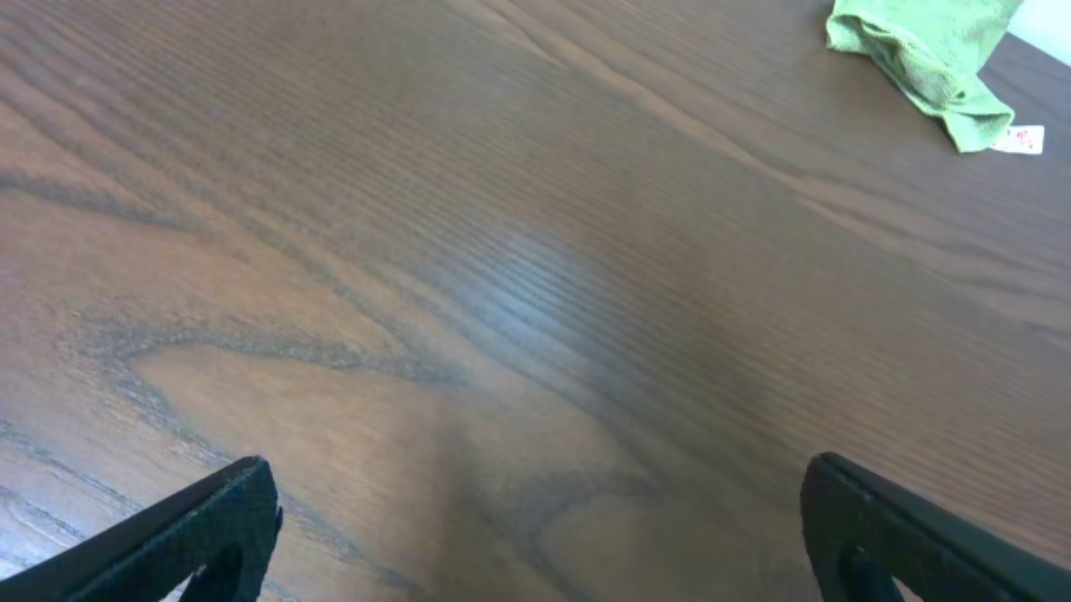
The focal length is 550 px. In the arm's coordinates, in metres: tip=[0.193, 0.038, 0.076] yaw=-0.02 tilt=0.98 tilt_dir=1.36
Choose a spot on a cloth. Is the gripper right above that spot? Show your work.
Cloth: pixel (927, 39)
Where the gripper would land: (457, 546)
Gap right in the image ≈ 0.281 m
Gap up in the image ≈ 0.308 m
Image right, in the arm's axes = (cos(yaw), sin(yaw)) = (cos(-0.02), sin(-0.02)) = (1.000, -0.020)
Image up, in the arm's axes = (-sin(yaw), cos(yaw)) = (0.020, 1.000)
Move = gap right * image right + gap up * image up = 0.281 * (1.000, -0.020) + 0.308 * (0.020, 1.000) = (0.287, 0.302) m
New position = tip + move = (0.193, 0.038) + (0.287, 0.302) = (0.480, 0.340) m
Length of the move = sqrt(0.287^2 + 0.302^2) = 0.417 m
Lined up (within 0.02 m)? 0.417 >= 0.02, so no
